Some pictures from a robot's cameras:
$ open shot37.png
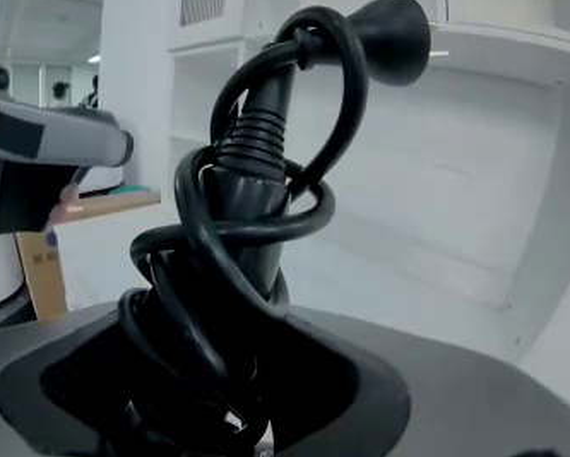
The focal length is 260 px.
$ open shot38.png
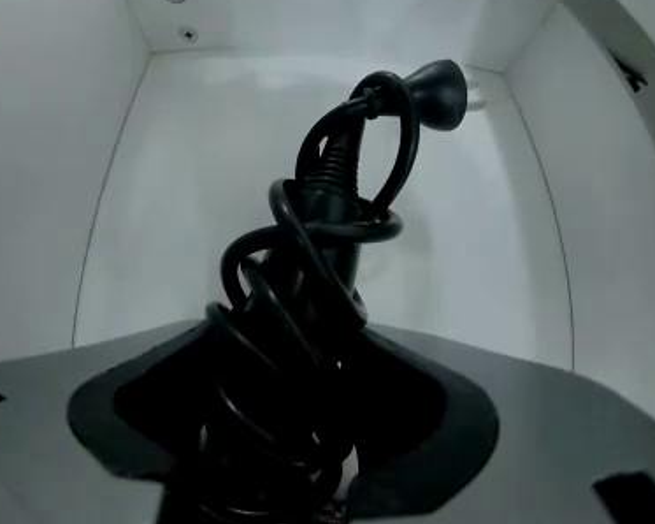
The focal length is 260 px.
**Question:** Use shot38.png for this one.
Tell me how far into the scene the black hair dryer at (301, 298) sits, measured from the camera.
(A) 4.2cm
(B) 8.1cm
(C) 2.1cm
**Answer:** B

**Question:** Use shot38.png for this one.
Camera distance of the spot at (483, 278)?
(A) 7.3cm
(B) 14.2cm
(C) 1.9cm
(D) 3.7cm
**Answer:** B

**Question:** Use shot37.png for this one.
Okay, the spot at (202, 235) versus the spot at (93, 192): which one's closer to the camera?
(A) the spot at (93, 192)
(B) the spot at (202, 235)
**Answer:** B

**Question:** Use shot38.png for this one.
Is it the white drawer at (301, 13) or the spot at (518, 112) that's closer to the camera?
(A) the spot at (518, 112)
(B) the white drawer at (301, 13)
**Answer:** B

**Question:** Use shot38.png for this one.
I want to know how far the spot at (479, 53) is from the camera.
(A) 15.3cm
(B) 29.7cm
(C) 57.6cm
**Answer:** A

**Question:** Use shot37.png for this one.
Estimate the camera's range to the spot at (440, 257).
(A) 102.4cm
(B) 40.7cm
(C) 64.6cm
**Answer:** C

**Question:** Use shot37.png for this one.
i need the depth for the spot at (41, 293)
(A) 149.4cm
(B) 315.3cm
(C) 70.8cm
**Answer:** C

